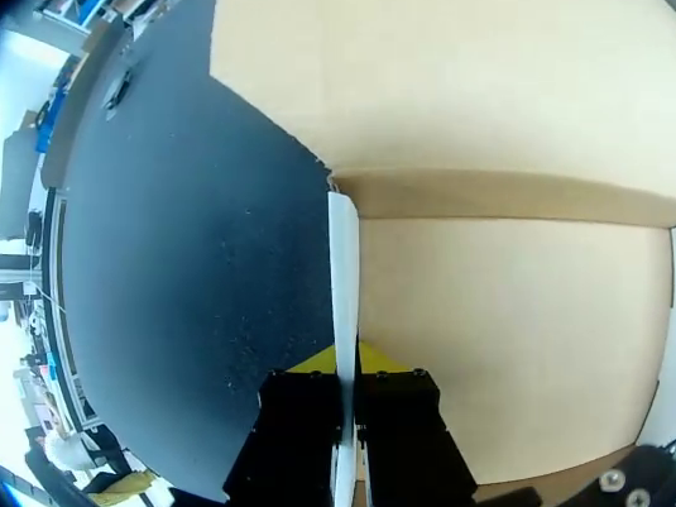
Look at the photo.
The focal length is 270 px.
1. The point at (171, 57) — depth?
~19.5 cm
2. Using depth, how far is the point at (149, 314) from the point at (317, 168)?
~16.6 cm
3. What's the z-distance of the point at (465, 254) from the camera?
~10.7 cm
4. Estimate the distance between the camera and the point at (484, 340).
~10.5 cm
5. Is the point at (541, 283) farther from the camera than the point at (228, 239), or is it the other way around?
the point at (228, 239)
